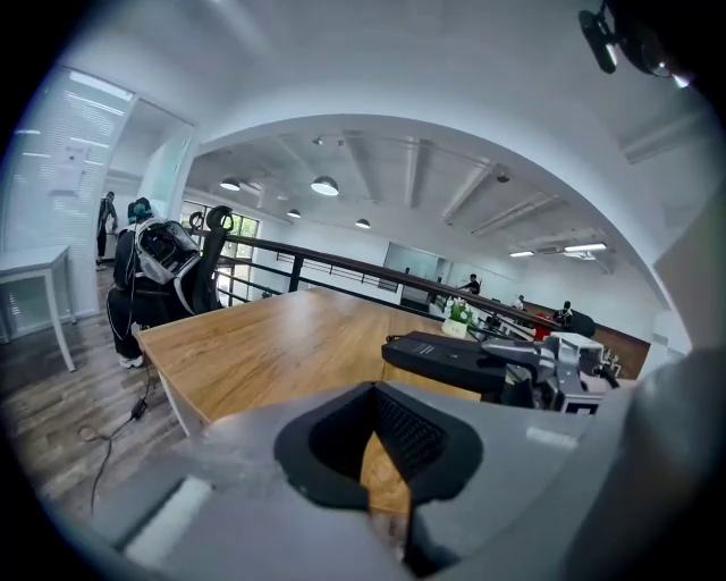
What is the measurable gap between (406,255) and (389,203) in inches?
72.41

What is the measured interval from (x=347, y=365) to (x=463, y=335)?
665 mm

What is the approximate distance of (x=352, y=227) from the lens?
5.572 m

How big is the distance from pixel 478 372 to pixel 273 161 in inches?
212.76

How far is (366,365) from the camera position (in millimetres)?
412

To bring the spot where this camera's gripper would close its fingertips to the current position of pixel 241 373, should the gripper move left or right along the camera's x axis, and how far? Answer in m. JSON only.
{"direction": "left", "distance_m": 0.242}

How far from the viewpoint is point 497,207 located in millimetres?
3433

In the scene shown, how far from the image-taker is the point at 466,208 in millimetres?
4128

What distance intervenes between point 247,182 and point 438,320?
578.1 centimetres

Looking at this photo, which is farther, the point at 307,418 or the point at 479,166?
the point at 479,166

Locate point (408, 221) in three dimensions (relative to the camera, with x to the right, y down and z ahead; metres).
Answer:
(1.364, -2.430, 5.304)

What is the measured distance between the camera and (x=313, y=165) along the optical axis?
3678mm

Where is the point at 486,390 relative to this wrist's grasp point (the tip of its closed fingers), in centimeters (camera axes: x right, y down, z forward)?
(14.1, 6.7, 6.5)

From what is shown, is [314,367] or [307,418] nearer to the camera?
[307,418]

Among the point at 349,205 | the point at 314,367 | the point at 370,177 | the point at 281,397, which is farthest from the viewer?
the point at 349,205

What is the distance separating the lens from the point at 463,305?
784 mm

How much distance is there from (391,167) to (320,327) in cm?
448.8

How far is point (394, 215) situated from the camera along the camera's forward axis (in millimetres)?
5327

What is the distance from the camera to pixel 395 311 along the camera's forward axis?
1.007 meters

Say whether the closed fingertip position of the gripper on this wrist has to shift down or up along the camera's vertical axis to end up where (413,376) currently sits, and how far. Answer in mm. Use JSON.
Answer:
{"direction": "down", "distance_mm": 154}

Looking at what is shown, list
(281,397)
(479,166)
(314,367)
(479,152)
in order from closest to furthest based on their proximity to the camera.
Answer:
(281,397)
(314,367)
(479,152)
(479,166)

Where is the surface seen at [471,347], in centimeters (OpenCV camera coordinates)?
(16.1, 8.1, 23.6)

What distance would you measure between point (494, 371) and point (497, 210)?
5.213 meters

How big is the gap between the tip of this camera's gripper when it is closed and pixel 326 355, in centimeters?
33.2

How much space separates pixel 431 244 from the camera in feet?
17.532

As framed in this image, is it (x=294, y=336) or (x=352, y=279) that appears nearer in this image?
(x=294, y=336)

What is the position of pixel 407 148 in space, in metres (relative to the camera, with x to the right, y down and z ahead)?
(0.808, -2.965, 2.770)
